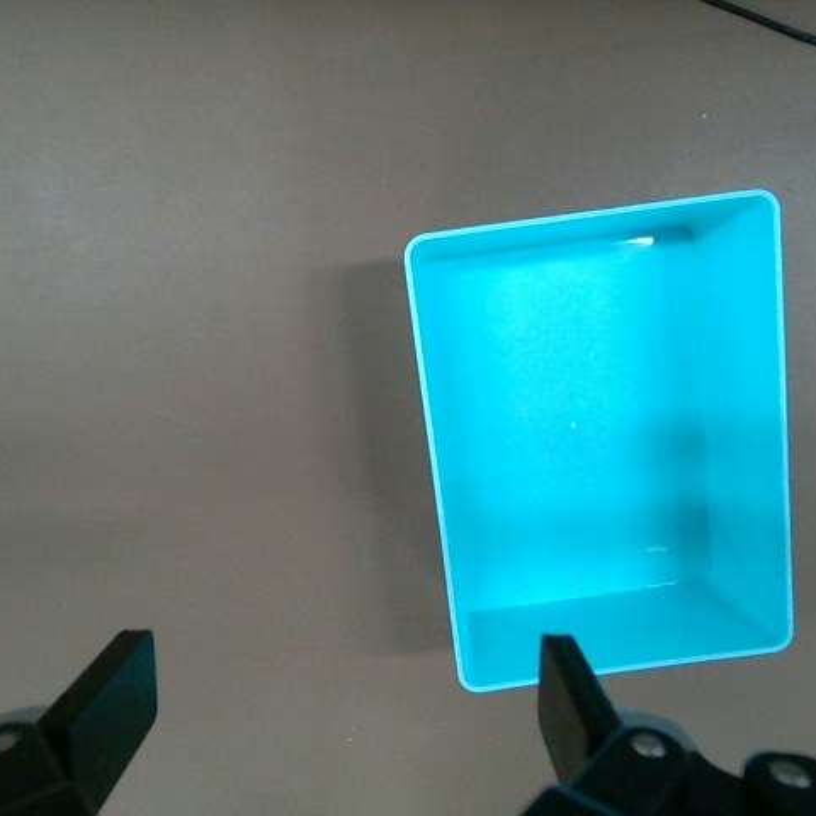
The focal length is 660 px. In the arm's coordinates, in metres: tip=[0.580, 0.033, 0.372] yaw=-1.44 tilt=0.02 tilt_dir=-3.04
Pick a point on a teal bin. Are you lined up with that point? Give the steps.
Teal bin: pixel (602, 349)
Going straight down, the gripper lands at: (379, 421)
Offset right in the picture ≈ 0.177 m
Offset up in the picture ≈ 0.056 m
Picture right, in the arm's axes = (cos(yaw), sin(yaw)) = (cos(-1.44), sin(-1.44)) = (0.130, -0.991)
Picture up, in the arm's axes = (-sin(yaw), cos(yaw)) = (0.991, 0.130)
Move = offset right × picture right + offset up × picture up = 0.177 × (0.130, -0.991) + 0.056 × (0.991, 0.130) = (0.079, -0.168) m
Goal = tip + move = (0.580, 0.033) + (0.079, -0.168) = (0.659, -0.135) m
Length of the move = √(0.079² + (-0.168)²) = 0.186 m
Lined up (within 0.02 m)? 0.186 ≥ 0.02, so no
